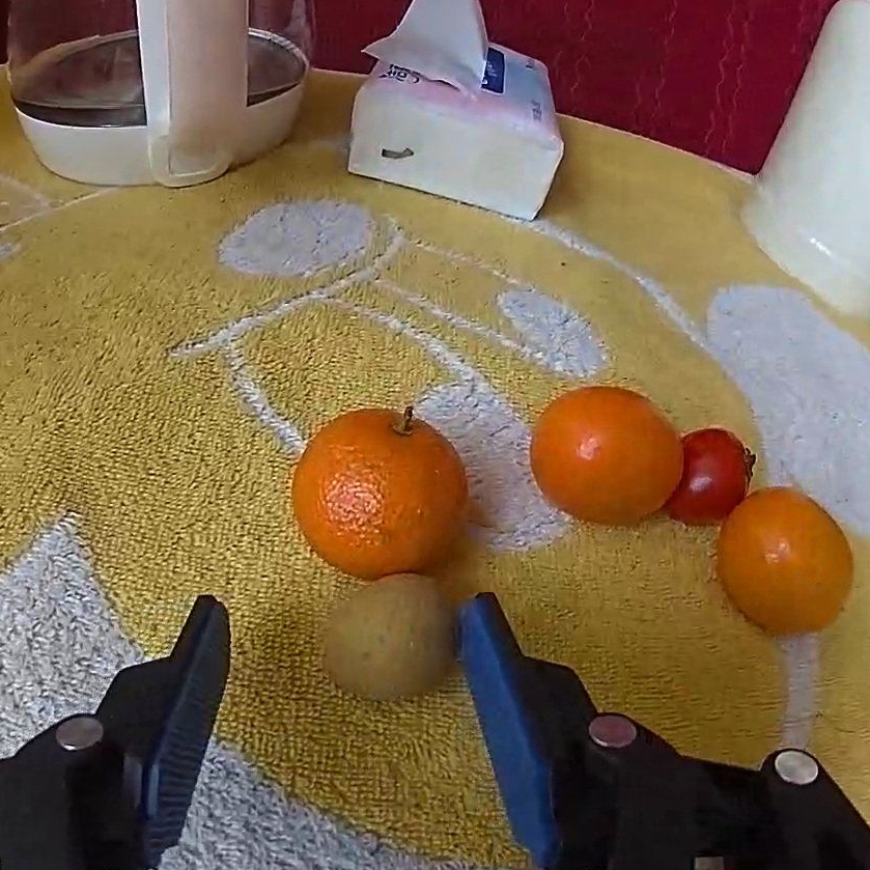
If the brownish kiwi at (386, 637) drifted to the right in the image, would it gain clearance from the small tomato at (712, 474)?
no
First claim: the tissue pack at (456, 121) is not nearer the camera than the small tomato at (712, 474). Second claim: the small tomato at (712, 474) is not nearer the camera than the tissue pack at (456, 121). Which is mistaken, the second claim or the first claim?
the second claim
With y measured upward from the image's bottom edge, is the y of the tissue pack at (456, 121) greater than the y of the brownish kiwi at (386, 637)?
yes
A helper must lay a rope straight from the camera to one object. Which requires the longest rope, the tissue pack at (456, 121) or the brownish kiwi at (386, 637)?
the tissue pack
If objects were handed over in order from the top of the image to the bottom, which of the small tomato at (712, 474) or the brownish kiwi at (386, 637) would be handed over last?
the brownish kiwi
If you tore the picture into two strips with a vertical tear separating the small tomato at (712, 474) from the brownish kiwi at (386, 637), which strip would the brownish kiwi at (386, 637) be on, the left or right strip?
left
